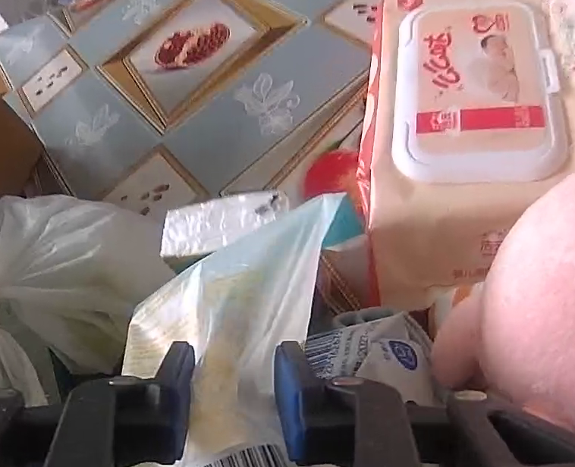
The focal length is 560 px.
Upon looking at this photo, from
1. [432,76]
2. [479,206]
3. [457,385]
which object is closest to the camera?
[457,385]

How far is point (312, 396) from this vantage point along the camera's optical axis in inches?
3.88

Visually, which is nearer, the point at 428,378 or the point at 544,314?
the point at 544,314

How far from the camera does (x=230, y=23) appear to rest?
1.422ft

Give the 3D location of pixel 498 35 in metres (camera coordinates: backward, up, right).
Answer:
(-0.262, 0.099, 0.108)

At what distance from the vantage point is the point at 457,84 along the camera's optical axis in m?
0.256

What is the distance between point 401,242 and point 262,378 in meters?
0.122

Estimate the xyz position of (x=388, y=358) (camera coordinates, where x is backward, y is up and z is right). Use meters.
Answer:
(-0.192, -0.043, 0.035)

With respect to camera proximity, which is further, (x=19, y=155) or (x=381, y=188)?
(x=19, y=155)

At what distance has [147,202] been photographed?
359mm

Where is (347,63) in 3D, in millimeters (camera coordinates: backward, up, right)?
(-368, 113, 42)

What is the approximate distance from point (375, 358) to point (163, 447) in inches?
4.38

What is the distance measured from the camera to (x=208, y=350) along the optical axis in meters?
0.142

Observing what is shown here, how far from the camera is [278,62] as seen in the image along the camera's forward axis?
38.9 cm

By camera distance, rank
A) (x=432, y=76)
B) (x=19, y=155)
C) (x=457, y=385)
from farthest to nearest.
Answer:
(x=19, y=155) > (x=432, y=76) > (x=457, y=385)

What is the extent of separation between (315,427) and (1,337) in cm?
18.2

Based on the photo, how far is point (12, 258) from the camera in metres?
0.245

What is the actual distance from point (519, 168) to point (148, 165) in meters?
0.246

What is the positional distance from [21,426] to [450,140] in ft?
0.694

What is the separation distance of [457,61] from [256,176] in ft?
0.456

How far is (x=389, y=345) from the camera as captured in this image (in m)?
0.196

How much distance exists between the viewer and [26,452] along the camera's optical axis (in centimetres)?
7.9

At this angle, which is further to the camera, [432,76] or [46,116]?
[46,116]
